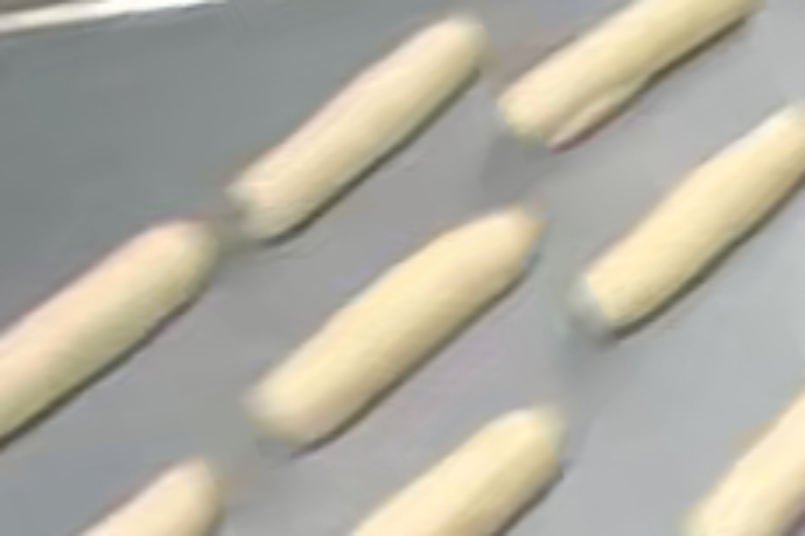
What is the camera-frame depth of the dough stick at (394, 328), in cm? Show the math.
Edges: (266, 434), (530, 212)
Physical size across the view ≈ 9.7 cm
Apparent size = sqrt((530 - 266)^2 + (434 - 212)^2) = 345 px
Focal length ≈ 2200 px
Distance = focal length * physical size / apparent size = 2200 * 9.7 / 345 = 61.9 cm
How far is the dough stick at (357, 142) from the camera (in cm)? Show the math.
Edges: (239, 227), (482, 24)
Physical size across the view ≈ 9.8 cm
Apparent size = sqrt((482 - 239)^2 + (227 - 24)^2) = 317 px
Distance = focal length * physical size / apparent size = 2200 * 9.8 / 317 = 68.0 cm
